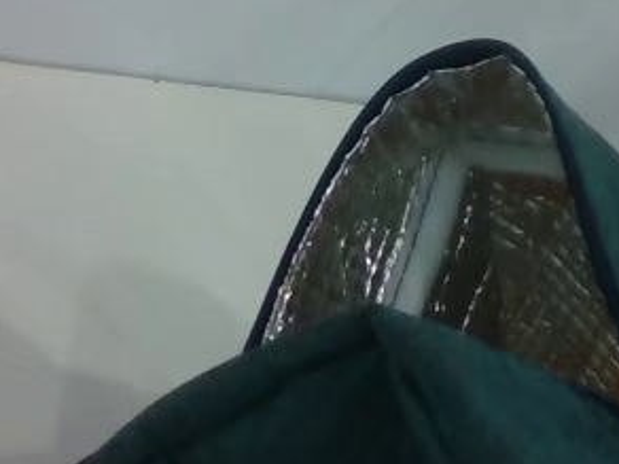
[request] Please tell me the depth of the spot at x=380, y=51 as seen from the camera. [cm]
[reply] 68.5 centimeters
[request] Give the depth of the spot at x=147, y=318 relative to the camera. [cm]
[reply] 46.0 centimeters
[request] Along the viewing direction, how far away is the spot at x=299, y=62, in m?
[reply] 0.645 meters
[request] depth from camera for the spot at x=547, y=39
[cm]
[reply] 80.2 centimeters
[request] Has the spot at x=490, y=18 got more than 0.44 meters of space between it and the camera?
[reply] yes
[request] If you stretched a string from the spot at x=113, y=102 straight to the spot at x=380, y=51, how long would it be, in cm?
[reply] 18.8 centimeters
